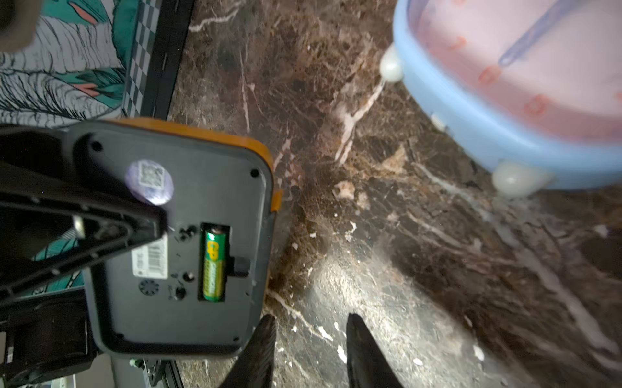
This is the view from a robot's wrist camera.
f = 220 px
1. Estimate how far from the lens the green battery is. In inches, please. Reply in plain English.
The green battery appears at a camera distance of 5.1 inches.
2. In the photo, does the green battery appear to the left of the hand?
yes
